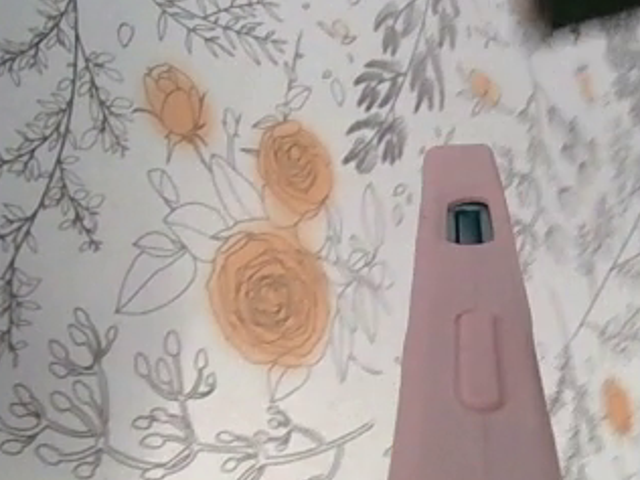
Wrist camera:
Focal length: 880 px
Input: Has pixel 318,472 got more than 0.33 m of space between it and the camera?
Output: Nope
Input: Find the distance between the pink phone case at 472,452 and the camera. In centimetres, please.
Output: 8
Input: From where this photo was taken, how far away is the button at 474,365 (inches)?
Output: 4
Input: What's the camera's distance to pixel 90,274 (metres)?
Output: 0.21
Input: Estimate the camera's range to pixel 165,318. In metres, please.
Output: 0.22
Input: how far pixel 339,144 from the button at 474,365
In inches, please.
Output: 7
